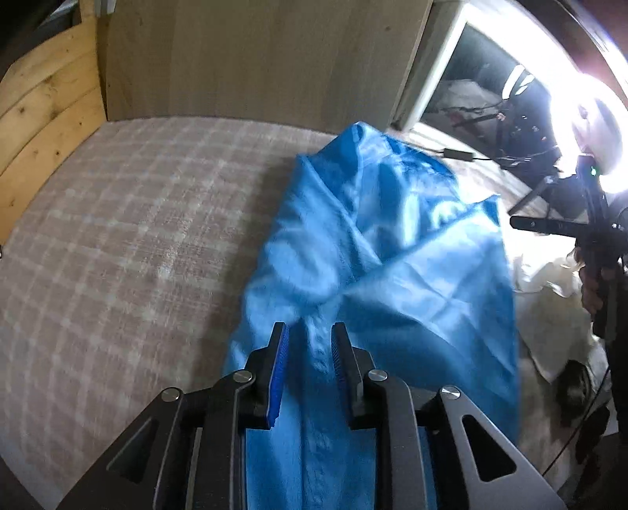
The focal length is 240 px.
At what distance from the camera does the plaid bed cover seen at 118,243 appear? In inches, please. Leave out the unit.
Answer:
7.2
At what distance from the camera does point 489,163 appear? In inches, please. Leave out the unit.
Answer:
18.0
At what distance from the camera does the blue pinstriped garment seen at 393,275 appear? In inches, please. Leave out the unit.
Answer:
6.9
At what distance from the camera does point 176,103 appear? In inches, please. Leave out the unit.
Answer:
11.5
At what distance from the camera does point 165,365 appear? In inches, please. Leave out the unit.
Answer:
5.7
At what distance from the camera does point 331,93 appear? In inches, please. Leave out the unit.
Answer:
11.1
